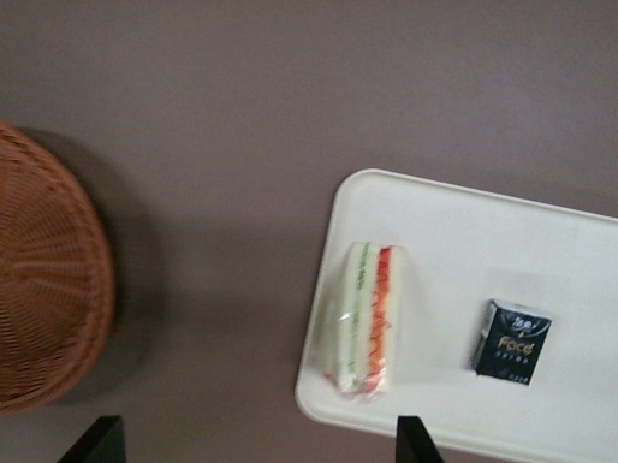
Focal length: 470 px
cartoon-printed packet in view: no
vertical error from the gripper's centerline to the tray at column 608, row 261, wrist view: up by 0.4 inches
